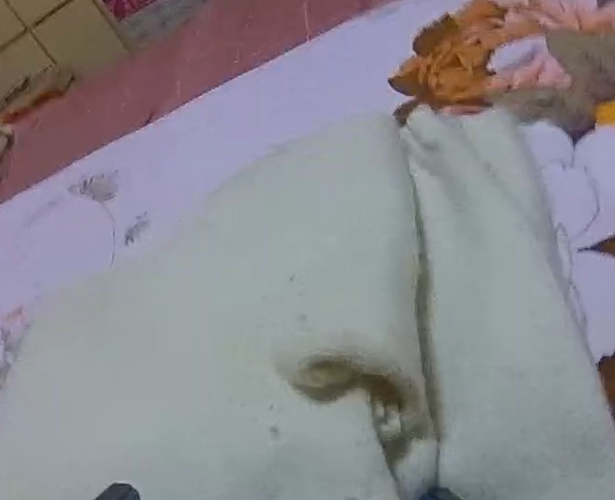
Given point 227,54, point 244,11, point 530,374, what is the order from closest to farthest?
point 530,374 < point 227,54 < point 244,11

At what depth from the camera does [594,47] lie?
0.904 feet

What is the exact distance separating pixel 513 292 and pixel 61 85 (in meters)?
2.579

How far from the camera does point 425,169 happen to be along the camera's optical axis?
216mm

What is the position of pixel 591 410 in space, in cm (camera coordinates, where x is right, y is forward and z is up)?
(6.2, 14.1, -3.3)

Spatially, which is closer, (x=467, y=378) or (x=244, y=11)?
(x=467, y=378)

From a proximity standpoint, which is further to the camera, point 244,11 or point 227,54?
point 244,11

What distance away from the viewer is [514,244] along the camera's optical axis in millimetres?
179

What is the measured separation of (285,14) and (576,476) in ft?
4.634

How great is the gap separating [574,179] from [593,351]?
0.074 metres

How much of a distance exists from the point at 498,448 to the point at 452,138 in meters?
0.122

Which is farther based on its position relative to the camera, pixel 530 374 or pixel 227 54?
pixel 227 54

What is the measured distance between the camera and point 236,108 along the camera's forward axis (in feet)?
1.364

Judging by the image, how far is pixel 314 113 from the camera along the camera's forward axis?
35.9cm

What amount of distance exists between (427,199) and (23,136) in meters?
2.081

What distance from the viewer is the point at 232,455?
0.497ft

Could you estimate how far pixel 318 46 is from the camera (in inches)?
16.68

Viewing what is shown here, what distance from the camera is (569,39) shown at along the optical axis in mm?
289

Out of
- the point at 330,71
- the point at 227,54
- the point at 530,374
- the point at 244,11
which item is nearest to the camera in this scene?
the point at 530,374

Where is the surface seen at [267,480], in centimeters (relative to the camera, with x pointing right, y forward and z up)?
(-0.9, 14.4, -4.9)

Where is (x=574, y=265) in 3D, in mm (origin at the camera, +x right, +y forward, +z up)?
(79, 199, -3)

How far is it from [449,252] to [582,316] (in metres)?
0.042

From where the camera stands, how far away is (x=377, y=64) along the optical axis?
0.364 m
